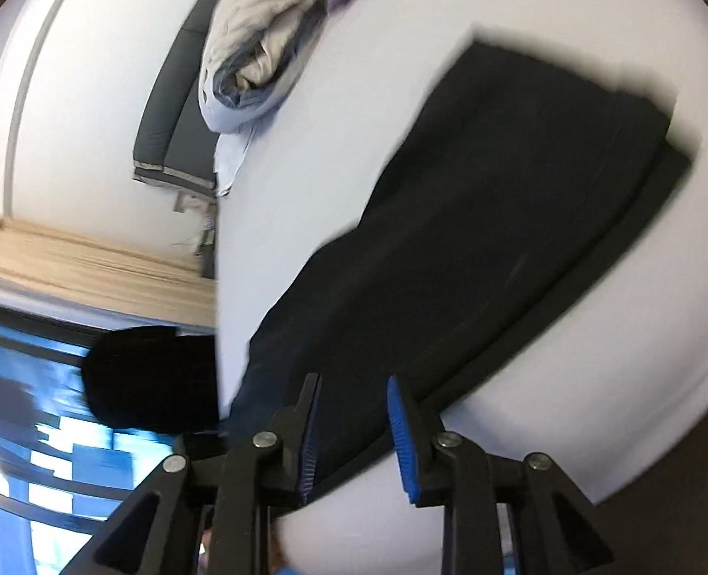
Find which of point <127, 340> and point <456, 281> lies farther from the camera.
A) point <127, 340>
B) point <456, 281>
A
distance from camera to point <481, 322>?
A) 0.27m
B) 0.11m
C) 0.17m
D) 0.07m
C
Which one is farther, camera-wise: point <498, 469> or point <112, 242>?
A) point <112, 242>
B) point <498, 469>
A
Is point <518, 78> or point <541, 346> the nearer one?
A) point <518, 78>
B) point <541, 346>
B
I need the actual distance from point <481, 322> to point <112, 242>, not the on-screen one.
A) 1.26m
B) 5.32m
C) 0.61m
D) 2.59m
D
